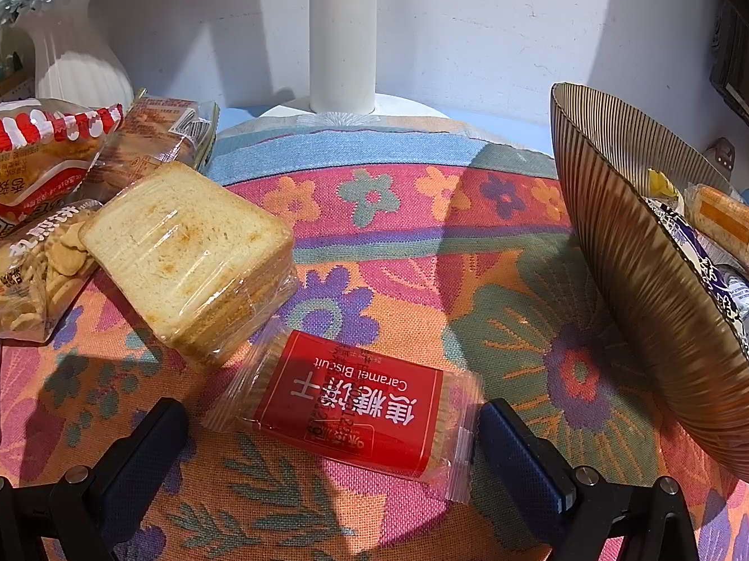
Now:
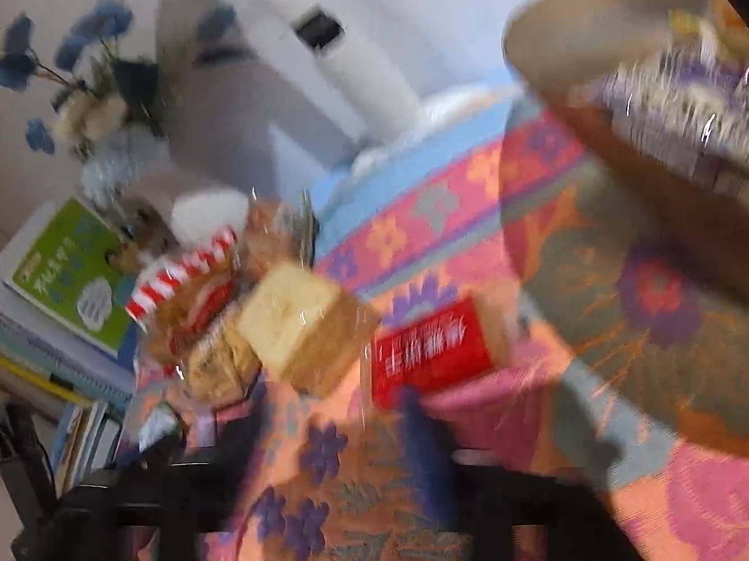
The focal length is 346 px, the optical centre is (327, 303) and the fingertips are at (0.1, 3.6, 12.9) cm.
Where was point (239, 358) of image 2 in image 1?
[53, 283]
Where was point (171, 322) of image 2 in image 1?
out of view
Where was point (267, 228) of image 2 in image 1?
[160, 128]
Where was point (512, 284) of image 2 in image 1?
[437, 316]
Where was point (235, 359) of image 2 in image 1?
[48, 283]
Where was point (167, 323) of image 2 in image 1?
out of view
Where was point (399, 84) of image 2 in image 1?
[371, 65]
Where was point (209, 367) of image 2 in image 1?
[14, 282]
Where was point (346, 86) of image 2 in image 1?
[321, 33]
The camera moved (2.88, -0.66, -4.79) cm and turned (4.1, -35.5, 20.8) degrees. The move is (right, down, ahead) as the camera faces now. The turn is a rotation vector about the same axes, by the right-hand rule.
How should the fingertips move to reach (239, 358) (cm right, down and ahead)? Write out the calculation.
Same point in image 1: (53, 283)
Lens distortion: too large to triangulate
Depth by eye ≈ 20.8 cm
Right of the camera ≈ -5.5 cm
Down from the camera ≈ 3.4 cm
Offset = (right, down, depth) - fingertips = (-5.5, 3.4, 20.8) - (0.1, 3.6, 12.9) = (-5.6, -0.2, 7.9) cm
Between the fingers? no
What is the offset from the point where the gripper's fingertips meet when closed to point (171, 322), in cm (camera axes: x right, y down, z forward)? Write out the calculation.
Same point in image 1: out of view, so can't triangulate
Depth by eye ≈ 20.7 cm
Right of the camera ≈ -10.1 cm
Down from the camera ≈ 1.2 cm
Offset = (right, down, depth) - fingertips = (-10.1, 1.2, 20.7) - (0.1, 3.6, 12.9) = (-10.2, -2.4, 7.8) cm
Between the fingers? no
